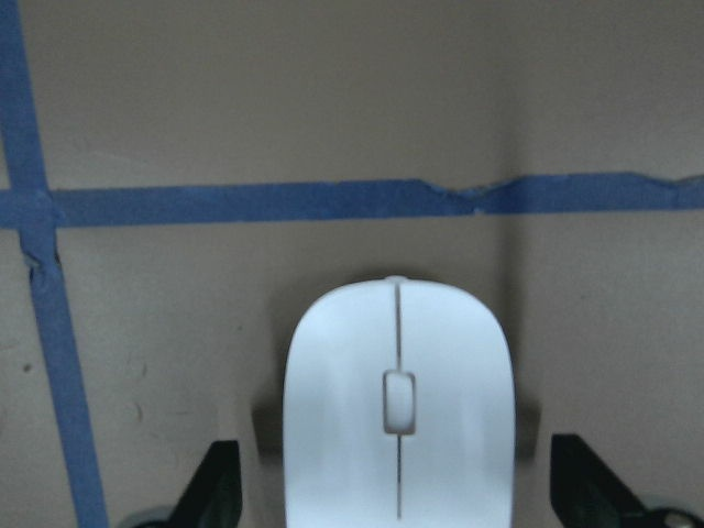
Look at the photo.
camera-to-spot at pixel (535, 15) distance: 0.120 m.
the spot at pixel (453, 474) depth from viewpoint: 0.125 m.
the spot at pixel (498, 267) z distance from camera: 0.135 m.
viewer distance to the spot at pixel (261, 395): 0.146 m.
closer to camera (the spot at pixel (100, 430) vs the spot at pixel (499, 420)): The spot at pixel (499, 420).
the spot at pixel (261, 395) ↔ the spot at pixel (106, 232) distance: 0.062 m.
